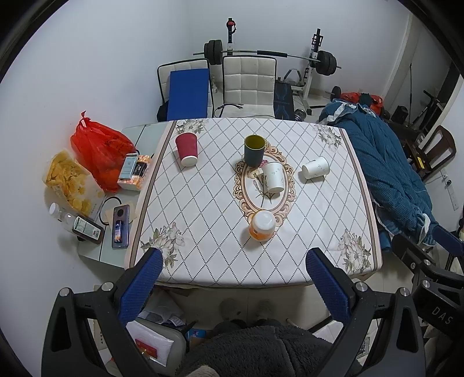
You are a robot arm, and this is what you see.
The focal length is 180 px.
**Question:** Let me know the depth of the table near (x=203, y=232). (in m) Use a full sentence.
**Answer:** In this image, the depth of the table near (x=203, y=232) is roughly 0.548m.

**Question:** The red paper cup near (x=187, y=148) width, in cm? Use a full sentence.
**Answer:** To grasp the red paper cup near (x=187, y=148), the gripper must open about 7.7cm.

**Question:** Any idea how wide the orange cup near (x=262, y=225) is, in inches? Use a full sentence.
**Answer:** For the orange cup near (x=262, y=225), the width is 2.8in.

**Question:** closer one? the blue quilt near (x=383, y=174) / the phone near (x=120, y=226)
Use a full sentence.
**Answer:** When the blue quilt near (x=383, y=174) and the phone near (x=120, y=226) are compared by distance to the camera, the closer is the phone.

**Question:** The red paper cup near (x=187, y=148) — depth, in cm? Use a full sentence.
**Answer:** The red paper cup near (x=187, y=148) appears at a camera distance of 62.4cm.

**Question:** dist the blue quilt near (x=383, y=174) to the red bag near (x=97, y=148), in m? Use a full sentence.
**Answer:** The estimated distance from the red bag near (x=97, y=148) to the blue quilt near (x=383, y=174) is 1.784m.

